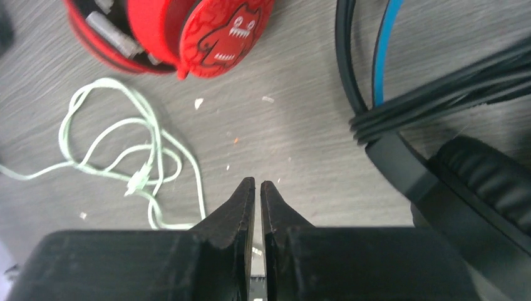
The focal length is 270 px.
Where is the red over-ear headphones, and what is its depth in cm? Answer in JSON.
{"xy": [148, 36], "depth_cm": 14.1}
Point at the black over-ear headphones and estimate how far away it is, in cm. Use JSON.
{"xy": [465, 186], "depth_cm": 11.6}
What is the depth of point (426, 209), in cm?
12.7
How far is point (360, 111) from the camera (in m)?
0.150
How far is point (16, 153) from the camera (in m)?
0.387
